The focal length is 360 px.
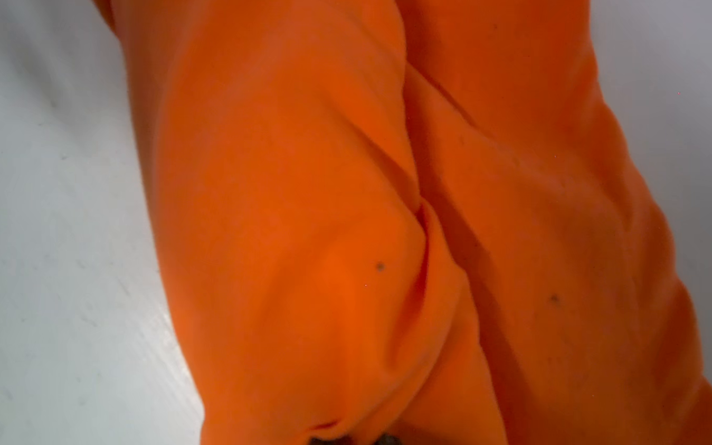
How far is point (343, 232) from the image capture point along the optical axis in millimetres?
94

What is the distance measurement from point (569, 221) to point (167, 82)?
0.456ft

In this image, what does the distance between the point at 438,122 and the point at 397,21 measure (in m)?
0.033

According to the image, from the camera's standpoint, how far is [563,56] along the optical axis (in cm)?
14.0

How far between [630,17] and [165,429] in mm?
238

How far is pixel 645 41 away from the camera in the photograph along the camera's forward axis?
152 millimetres

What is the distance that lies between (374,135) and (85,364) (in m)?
0.136

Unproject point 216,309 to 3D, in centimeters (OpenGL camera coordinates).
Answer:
(-4.0, -2.3, -9.8)

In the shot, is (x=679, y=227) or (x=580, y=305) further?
(x=679, y=227)

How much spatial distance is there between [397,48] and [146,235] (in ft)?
0.369

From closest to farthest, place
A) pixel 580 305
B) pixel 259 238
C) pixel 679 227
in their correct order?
pixel 259 238 < pixel 580 305 < pixel 679 227

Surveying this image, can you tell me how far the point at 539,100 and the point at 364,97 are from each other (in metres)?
0.074

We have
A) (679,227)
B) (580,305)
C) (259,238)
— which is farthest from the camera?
(679,227)

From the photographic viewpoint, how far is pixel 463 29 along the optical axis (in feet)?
0.460

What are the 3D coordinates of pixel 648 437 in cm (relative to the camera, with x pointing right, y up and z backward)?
(9.9, -6.9, -11.9)

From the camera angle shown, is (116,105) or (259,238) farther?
(116,105)

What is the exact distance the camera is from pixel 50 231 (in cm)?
13.6

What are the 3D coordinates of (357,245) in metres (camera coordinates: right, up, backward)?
(0.000, -0.006, -0.093)

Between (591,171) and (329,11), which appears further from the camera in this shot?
(591,171)

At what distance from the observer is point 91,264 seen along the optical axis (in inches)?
5.31

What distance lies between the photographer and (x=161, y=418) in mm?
129

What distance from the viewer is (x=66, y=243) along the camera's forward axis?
0.136 m

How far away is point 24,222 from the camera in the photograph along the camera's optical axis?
13.6 centimetres
